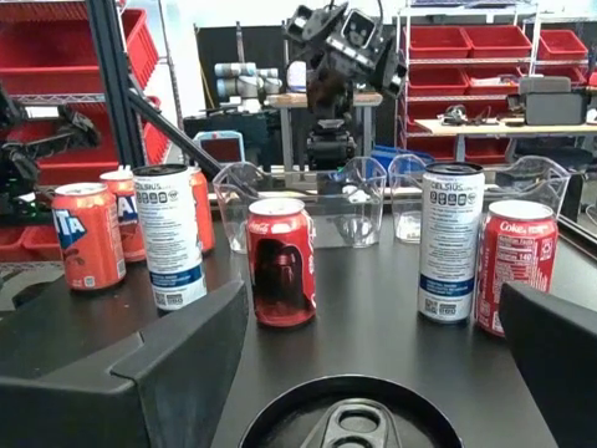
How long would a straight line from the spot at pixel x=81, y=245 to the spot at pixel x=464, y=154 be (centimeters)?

About 313.8 cm apart.

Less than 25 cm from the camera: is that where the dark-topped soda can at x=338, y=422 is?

Yep

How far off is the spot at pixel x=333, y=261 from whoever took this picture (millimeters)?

Estimated at 565 mm.

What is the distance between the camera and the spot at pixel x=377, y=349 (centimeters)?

Around 37.8 cm.

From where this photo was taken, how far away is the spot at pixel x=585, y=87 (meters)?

That's 3.039 m.

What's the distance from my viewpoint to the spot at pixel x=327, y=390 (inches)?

Its depth is about 12.9 in.

